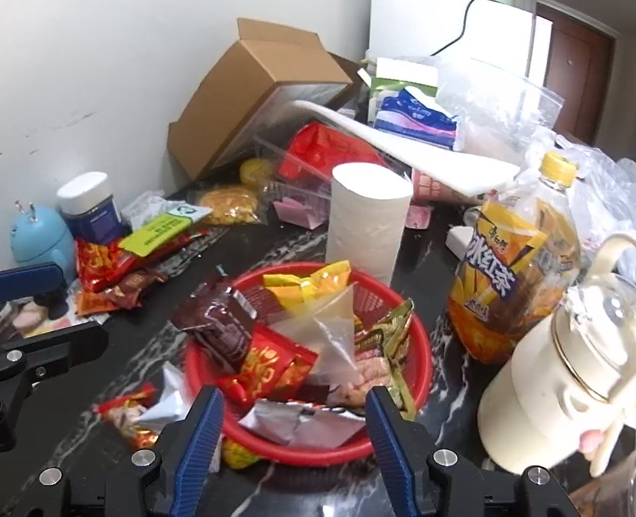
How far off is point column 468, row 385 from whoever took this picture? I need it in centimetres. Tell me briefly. In this image, the depth of point column 468, row 385 is roughly 26.7cm.
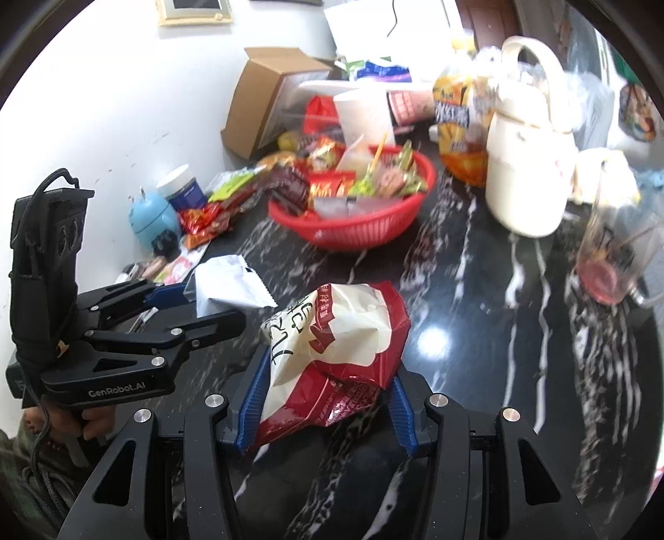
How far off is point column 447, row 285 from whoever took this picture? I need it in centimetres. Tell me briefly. In this image, the depth of point column 447, row 285 is roughly 20.0cm.
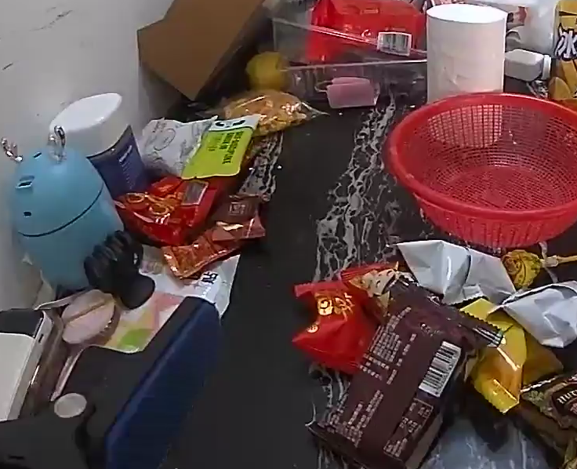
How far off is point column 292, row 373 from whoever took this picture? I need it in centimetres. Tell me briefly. In this image, the depth of point column 292, row 373 is roughly 28.6cm.
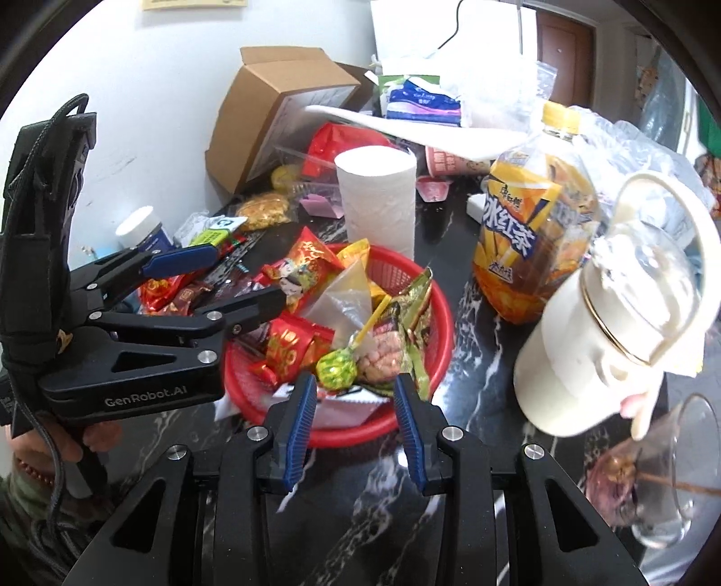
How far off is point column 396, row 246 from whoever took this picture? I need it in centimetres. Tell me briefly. In this image, the depth of point column 396, row 246 is roughly 24.9cm.
